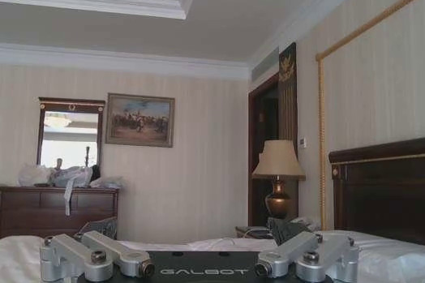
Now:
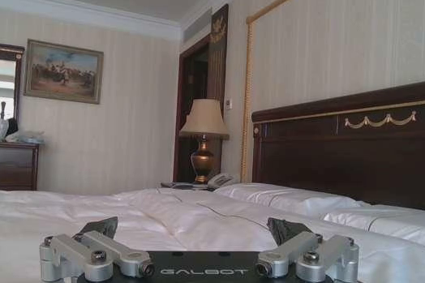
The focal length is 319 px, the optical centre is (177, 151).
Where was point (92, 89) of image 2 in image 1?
[165, 134]
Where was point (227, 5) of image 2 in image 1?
[294, 43]
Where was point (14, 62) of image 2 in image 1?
[96, 114]
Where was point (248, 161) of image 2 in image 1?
[329, 204]
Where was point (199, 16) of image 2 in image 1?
[267, 55]
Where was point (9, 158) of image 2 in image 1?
[93, 203]
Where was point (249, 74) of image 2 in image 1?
[323, 112]
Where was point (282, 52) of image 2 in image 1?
[358, 88]
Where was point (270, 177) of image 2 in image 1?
[355, 224]
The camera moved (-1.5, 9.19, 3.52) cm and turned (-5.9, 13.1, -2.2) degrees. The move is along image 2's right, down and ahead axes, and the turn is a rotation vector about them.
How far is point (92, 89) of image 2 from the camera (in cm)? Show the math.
Same point in image 1: (165, 134)
Lens distortion: small
Corrected for the turn = (165, 134) rotated by (5.9, -13.1, 2.2) degrees = (91, 97)
Parallax in y = 97 − 89 = 8 px, too small to triangulate
Depth by eye ≈ 367.5 cm
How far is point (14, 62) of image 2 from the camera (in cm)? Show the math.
Same point in image 1: (96, 114)
Lens distortion: small
Corrected for the turn = (96, 114) rotated by (5.9, -13.1, 2.2) degrees = (12, 70)
Parallax in y = 70 − 62 = 8 px, too small to triangulate
Depth by eye ≈ 333.0 cm
